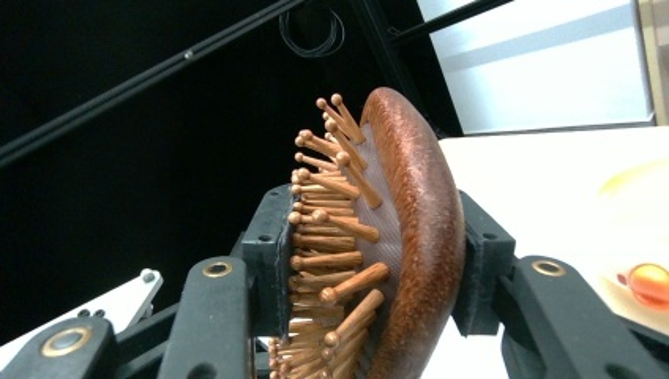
(1) Between pixel x=587, y=30 and pixel x=341, y=52, which is nearer the lens?
Solution: Looking at pixel x=341, y=52 and pixel x=587, y=30, what sits nearer the lens is pixel x=587, y=30.
(2) Between pixel x=630, y=48 and pixel x=472, y=73, which is nearer the lens?
Solution: Looking at pixel x=472, y=73 and pixel x=630, y=48, what sits nearer the lens is pixel x=630, y=48.
(3) What depth does the camera see pixel x=606, y=82 at? Give it in meters.
Solution: The distance between the lens and pixel x=606, y=82 is 1.185 meters.
(4) In this photo, does pixel x=134, y=38 lie less than 0.6 meters from the point the shot was taken from? Yes or no?
Solution: no
(5) Give me the range from the camera to pixel x=606, y=37. Give it in meters.
Solution: The z-distance from the camera to pixel x=606, y=37 is 1.110 meters.
(6) how far is it pixel x=606, y=82 to pixel x=606, y=37
Give it in meters.
Solution: Between pixel x=606, y=82 and pixel x=606, y=37, the distance is 0.159 meters.
